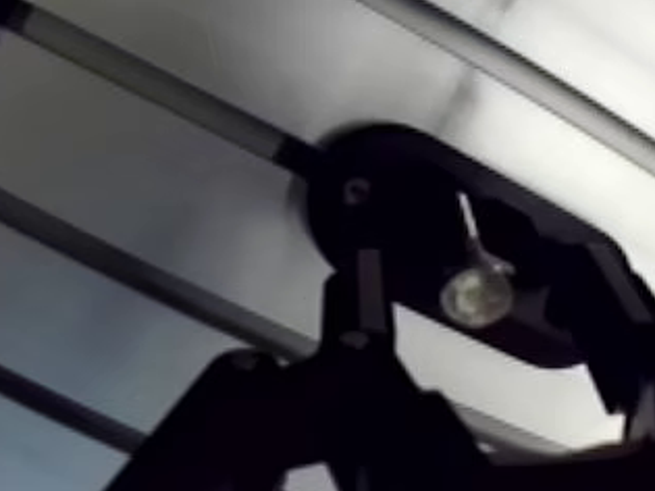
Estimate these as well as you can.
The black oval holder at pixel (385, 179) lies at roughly 21.0 centimeters from the camera.
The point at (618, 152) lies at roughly 22.9 centimeters from the camera.
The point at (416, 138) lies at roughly 21.2 centimeters from the camera.
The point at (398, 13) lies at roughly 21.6 centimeters from the camera.
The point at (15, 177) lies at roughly 21.0 centimeters from the camera.
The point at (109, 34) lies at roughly 20.3 centimeters from the camera.
